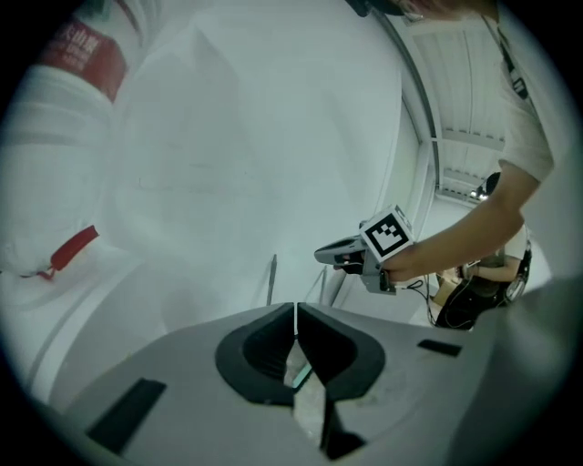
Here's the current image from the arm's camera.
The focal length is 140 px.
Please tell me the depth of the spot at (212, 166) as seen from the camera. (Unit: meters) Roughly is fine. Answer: 0.30 meters or so.
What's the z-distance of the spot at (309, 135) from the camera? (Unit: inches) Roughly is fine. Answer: I'd estimate 16 inches.
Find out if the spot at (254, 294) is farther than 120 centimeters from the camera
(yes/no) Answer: no
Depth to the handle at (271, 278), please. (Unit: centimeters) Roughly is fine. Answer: 57 centimeters from the camera.
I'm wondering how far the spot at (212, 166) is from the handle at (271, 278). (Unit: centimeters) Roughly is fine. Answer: It's about 47 centimeters.
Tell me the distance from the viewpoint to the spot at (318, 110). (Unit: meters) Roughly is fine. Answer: 0.39 meters, roughly.
